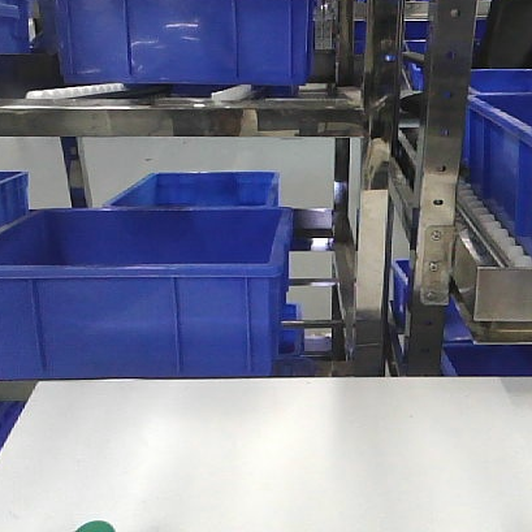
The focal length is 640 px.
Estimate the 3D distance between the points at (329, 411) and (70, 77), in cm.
78.7
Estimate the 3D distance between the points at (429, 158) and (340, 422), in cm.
35.2
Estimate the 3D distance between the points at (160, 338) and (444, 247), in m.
0.417
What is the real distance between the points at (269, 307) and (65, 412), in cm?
28.9
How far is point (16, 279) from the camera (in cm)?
88.0
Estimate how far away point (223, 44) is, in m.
1.150
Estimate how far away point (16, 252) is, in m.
1.078
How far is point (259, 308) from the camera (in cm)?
89.0
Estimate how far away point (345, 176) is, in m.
1.698
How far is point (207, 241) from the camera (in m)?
1.197
